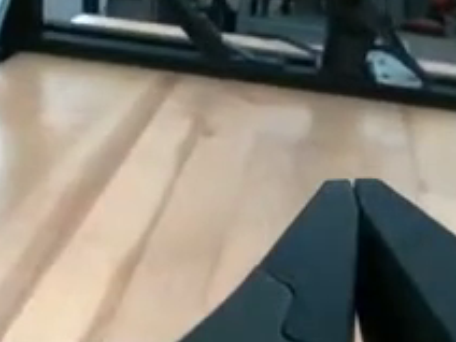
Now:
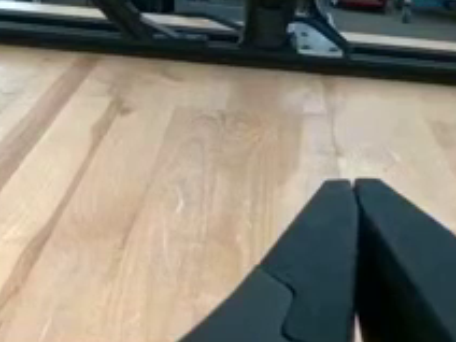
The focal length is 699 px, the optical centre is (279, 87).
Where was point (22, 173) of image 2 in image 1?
[112, 191]
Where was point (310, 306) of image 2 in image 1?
on the gripper
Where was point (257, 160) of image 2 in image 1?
hidden
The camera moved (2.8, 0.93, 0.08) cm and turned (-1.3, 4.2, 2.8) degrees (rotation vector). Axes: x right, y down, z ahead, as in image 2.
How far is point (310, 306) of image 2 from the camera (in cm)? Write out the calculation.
Same point in image 1: it moves with the camera, so can't triangulate
Estimated depth ~ 6.5 cm
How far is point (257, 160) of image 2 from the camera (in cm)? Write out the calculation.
Same point in image 1: hidden, so can't triangulate
Estimated depth ~ 53.3 cm
